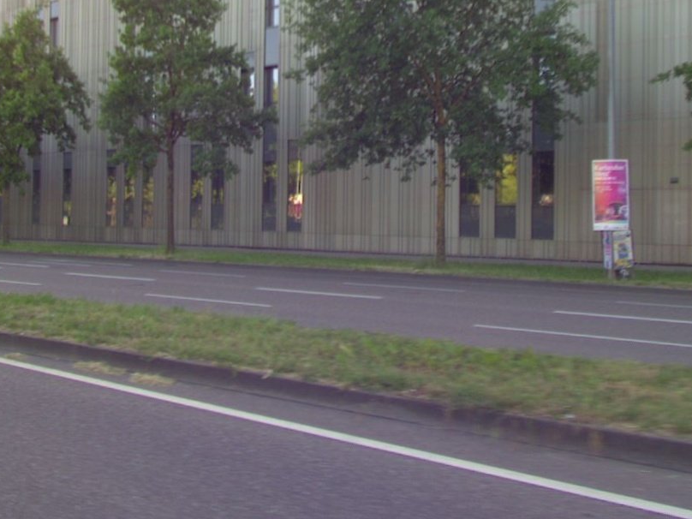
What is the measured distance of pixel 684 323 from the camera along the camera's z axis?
12028mm

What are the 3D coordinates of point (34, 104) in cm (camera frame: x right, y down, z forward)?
(-1230, -592, 3246)

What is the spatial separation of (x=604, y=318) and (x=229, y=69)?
66.0ft

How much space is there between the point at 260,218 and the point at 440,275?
15.1 meters

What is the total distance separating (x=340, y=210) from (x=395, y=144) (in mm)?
8318

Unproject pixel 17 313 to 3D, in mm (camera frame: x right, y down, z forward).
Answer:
(-3770, 598, 9556)

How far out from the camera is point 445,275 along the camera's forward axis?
70.2 feet

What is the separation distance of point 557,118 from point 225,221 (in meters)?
17.3

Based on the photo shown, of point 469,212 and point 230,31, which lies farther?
point 230,31

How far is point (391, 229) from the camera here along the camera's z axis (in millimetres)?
31825

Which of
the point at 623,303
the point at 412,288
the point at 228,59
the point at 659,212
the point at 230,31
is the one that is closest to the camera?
the point at 623,303

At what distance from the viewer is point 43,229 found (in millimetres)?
43715

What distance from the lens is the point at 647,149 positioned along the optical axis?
26677 mm

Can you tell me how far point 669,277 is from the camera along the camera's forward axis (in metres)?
21.2

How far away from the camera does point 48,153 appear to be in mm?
43384

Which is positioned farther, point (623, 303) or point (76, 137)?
point (76, 137)

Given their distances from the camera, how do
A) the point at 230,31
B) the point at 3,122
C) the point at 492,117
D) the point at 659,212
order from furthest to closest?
the point at 230,31, the point at 3,122, the point at 659,212, the point at 492,117

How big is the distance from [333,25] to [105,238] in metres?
23.7

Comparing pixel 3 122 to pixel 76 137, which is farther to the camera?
pixel 76 137

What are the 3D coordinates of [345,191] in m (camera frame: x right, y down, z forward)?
(-0.06, -2.54, 32.87)

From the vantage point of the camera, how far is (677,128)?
1031 inches

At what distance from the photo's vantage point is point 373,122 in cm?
2258

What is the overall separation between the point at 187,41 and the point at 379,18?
10426 mm
